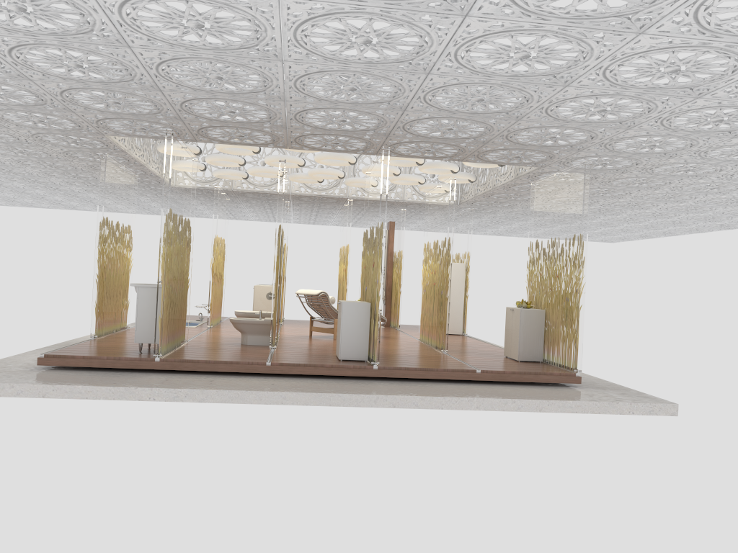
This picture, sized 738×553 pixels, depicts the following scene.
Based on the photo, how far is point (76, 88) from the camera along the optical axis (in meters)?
6.47

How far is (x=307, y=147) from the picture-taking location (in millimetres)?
8752

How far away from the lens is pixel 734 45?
454 cm

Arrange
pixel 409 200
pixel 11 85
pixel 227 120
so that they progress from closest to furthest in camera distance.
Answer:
pixel 11 85, pixel 227 120, pixel 409 200

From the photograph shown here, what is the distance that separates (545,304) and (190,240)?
4986mm

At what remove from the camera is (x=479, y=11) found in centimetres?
419

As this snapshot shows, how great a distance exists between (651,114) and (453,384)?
3.60m

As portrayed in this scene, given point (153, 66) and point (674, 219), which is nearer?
point (153, 66)

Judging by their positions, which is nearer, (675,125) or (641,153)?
(675,125)

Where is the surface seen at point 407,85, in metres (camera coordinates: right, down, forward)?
(0.35, -1.74, 5.81)

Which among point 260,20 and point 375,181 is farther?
point 375,181

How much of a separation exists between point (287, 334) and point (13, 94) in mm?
5785

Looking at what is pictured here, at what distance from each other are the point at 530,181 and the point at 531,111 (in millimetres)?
4215

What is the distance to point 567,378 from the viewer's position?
7.76 m

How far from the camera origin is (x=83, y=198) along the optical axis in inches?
654

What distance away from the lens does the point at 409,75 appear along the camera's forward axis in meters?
5.53

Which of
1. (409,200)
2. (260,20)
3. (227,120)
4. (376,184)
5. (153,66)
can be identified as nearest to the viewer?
(260,20)

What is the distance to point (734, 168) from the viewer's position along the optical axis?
874cm

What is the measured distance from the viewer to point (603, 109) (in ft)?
20.5

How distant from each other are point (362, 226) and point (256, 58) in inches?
609

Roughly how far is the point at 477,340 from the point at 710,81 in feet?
23.7

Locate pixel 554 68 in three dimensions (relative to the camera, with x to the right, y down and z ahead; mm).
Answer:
(1500, -1686, 5166)

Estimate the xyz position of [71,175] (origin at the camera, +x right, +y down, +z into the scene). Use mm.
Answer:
(-5848, -1992, 12572)
